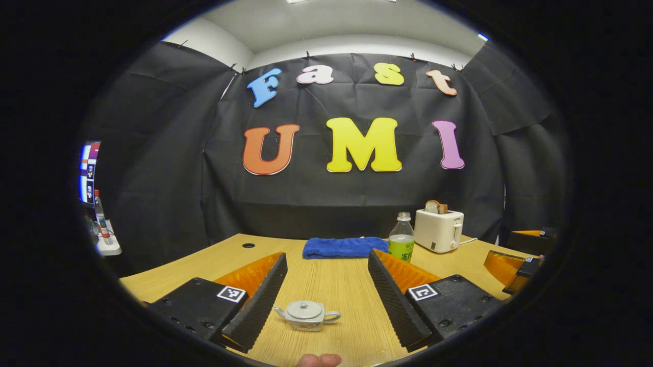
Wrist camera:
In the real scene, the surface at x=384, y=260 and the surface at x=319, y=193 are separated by 571 millimetres, point to point.
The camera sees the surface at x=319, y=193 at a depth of 687 millimetres.
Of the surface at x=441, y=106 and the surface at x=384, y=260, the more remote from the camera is the surface at x=441, y=106.
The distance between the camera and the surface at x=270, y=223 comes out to 701 millimetres.
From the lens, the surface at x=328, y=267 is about 420 millimetres away.
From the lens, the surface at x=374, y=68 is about 705 millimetres away.
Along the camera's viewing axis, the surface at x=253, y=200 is 716 millimetres out.
